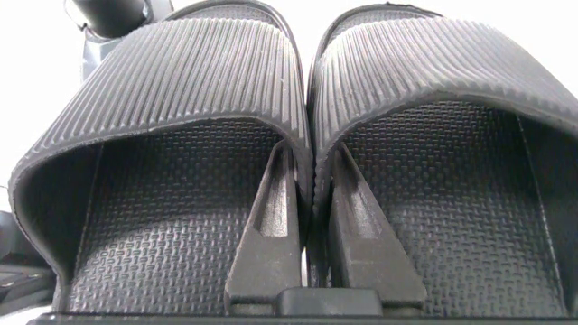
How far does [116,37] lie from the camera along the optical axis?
39.4 centimetres

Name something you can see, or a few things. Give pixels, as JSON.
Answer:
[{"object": "black slippers", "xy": [208, 99]}]

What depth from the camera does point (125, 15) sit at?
15.17 inches
